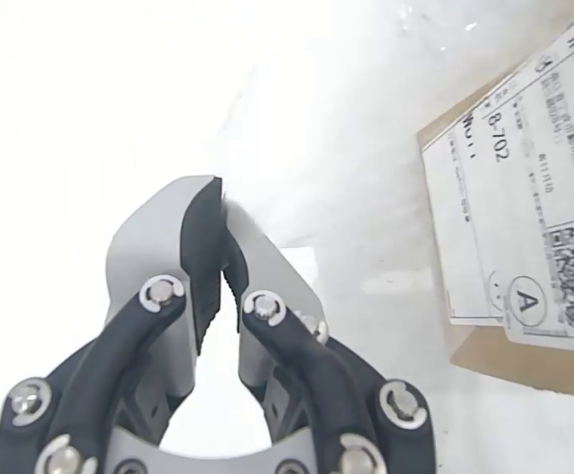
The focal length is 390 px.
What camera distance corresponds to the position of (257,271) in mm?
102

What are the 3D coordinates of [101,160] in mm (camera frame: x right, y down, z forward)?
(-151, -62, 290)

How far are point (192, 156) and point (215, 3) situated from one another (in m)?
0.133

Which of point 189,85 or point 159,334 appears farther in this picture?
point 189,85

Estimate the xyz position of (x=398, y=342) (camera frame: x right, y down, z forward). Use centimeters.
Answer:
(6.7, 6.5, 25.5)

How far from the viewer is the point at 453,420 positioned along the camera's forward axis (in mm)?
247

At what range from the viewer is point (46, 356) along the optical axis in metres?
0.275

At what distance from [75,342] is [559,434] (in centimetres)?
31.6

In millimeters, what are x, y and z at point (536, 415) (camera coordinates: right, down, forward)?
(141, 101, 243)

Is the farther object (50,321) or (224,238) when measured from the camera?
(50,321)

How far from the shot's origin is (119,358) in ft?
0.239

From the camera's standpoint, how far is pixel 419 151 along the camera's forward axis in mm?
262

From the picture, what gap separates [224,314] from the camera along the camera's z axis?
0.267 meters

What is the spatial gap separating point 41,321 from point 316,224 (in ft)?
0.745

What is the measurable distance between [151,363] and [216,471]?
28 millimetres

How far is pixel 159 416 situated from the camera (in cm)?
9.0

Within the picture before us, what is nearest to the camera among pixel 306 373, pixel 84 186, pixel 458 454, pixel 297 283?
pixel 306 373

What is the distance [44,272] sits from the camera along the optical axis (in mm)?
284

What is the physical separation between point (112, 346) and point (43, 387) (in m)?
0.016

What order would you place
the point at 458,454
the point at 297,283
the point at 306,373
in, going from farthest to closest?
the point at 458,454
the point at 297,283
the point at 306,373

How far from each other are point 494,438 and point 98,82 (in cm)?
37.8

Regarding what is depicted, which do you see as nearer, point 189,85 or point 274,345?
point 274,345

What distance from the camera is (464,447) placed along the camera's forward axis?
0.804 feet
